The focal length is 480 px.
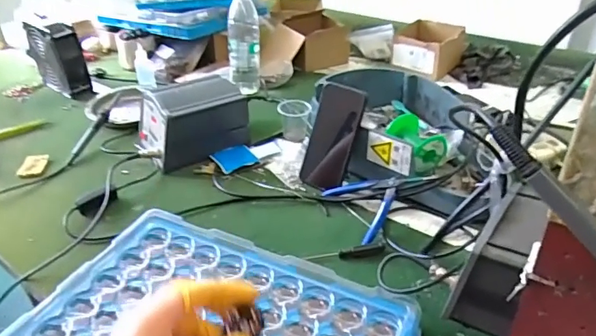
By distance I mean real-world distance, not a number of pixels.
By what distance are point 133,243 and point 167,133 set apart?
0.714 ft

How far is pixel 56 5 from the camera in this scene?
4.570 ft

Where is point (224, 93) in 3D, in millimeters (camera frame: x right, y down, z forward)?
(-128, -129, 833)

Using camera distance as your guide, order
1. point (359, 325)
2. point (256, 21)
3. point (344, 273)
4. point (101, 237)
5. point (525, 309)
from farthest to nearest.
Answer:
point (256, 21), point (101, 237), point (344, 273), point (359, 325), point (525, 309)

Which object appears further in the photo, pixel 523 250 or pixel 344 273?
pixel 344 273

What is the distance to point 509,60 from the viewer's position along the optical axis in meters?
1.096

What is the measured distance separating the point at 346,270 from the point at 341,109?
0.249m

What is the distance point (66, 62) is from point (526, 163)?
99.3 centimetres

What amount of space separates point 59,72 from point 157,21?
241 millimetres

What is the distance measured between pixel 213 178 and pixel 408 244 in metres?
0.316

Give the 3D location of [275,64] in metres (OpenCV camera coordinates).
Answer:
(-0.052, -0.242, 1.121)

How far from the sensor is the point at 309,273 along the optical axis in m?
0.558

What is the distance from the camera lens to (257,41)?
1.021 metres

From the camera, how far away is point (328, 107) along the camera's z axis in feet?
2.403

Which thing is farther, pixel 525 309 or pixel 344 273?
pixel 344 273

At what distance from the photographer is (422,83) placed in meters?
0.865

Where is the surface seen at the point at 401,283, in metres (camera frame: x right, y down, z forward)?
(0.127, 0.142, 0.590)

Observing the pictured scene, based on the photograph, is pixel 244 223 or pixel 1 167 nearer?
pixel 244 223

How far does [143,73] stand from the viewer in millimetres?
1065

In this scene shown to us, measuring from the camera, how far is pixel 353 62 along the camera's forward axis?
3.938 ft

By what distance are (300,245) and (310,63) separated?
59.6 centimetres

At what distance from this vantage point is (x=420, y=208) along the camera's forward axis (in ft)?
2.287

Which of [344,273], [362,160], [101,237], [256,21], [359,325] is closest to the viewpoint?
[359,325]
